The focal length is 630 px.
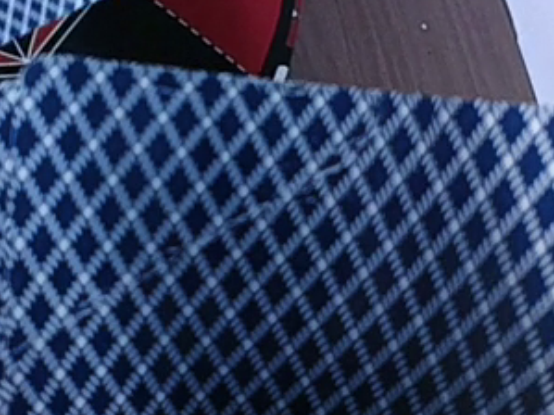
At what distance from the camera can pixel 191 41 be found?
296 mm

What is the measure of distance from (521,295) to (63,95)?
43 mm

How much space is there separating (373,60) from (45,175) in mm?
349

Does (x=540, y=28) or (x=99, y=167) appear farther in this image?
(x=540, y=28)

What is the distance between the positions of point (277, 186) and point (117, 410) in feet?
0.084

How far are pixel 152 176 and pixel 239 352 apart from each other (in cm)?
1.8

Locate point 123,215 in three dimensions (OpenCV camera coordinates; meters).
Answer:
(-0.014, 0.001, 0.055)

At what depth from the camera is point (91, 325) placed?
0.178 feet

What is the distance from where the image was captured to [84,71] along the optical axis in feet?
0.166

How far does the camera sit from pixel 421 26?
1.374 feet

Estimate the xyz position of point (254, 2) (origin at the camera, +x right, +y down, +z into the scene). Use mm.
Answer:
(-11, -109, 324)

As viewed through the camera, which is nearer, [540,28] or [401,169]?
[401,169]

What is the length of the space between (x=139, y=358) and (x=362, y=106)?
0.031 meters

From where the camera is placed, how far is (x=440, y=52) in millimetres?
426

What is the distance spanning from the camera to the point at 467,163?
0.173 feet

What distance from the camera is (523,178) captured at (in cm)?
5.1

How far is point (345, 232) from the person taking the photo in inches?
2.25

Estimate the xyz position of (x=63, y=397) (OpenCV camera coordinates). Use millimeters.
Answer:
(-19, 18, 54)

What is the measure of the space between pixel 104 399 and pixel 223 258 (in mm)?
17

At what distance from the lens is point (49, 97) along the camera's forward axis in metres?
0.050
